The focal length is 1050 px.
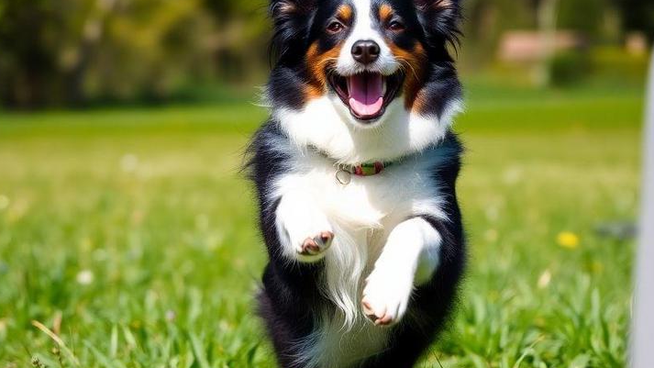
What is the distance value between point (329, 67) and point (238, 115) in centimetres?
2124

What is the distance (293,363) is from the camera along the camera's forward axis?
324 centimetres

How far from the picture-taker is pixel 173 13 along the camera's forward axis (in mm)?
32808

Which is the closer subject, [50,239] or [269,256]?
[269,256]

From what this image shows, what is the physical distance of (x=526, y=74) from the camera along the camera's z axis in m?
40.6

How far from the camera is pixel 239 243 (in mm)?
6472

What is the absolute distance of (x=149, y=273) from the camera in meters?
5.24

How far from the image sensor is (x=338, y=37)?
3075 mm

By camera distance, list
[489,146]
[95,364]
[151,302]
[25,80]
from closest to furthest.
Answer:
[95,364]
[151,302]
[489,146]
[25,80]

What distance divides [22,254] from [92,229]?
57.1 inches

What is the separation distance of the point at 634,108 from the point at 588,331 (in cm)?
2118

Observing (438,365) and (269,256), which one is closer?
(269,256)

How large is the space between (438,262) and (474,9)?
4728 centimetres

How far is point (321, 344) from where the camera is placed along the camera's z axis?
3.14 m

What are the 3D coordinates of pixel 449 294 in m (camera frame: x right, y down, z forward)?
(0.37, 0.33, 3.15)

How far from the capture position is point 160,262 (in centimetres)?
560

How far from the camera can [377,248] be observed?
2.97 metres

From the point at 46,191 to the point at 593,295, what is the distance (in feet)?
20.4

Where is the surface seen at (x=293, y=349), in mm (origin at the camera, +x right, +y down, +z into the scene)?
(-102, 507, 3233)

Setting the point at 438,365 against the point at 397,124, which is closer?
the point at 397,124

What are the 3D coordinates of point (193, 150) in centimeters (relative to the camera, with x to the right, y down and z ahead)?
(-190, -47, 1484)

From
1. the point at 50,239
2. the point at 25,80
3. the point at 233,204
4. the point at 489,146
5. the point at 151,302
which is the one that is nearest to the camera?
the point at 151,302

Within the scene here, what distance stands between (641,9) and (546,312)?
37.5 meters
